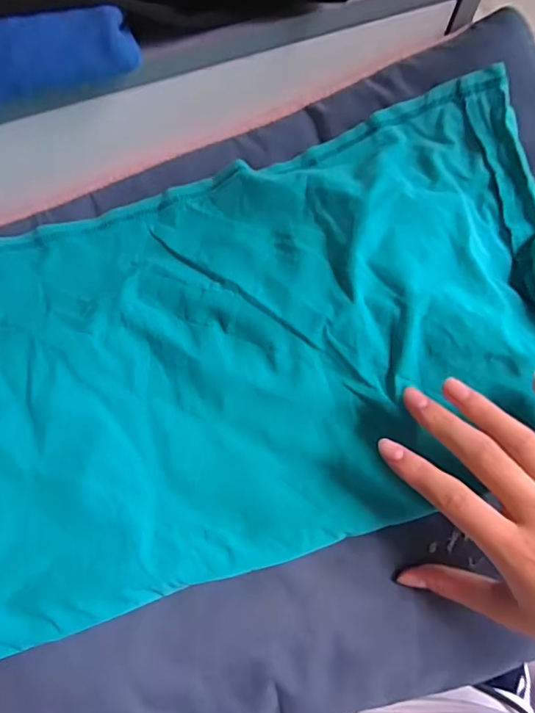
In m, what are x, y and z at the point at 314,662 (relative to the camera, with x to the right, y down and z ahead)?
(0.029, 0.198, 0.322)

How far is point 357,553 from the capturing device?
0.330 m

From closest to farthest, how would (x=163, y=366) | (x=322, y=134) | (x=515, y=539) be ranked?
(x=515, y=539) < (x=163, y=366) < (x=322, y=134)

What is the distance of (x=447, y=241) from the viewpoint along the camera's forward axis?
35.2 cm

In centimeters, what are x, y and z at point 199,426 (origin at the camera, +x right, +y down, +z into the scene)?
(-4.7, 4.9, 33.9)

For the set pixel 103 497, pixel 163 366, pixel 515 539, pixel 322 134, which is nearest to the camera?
pixel 515 539

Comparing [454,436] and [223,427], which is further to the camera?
[223,427]

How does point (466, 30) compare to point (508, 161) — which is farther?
point (466, 30)

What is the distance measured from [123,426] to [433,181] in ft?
0.857

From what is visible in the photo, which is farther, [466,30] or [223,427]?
[466,30]

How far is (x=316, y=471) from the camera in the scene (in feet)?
1.103

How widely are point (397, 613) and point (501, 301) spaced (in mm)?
206

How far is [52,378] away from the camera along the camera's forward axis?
0.335 m

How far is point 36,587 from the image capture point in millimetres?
292

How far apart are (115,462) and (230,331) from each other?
0.113 m

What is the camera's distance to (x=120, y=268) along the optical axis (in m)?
0.380

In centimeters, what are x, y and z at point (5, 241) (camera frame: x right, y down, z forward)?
(-20.0, -8.4, 39.2)

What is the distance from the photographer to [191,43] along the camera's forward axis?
0.364 m

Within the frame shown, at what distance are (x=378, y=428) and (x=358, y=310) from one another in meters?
0.076

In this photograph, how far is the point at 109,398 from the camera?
0.335m

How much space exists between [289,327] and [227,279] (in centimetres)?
5.5

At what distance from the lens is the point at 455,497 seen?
284mm

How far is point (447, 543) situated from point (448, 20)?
0.378 metres
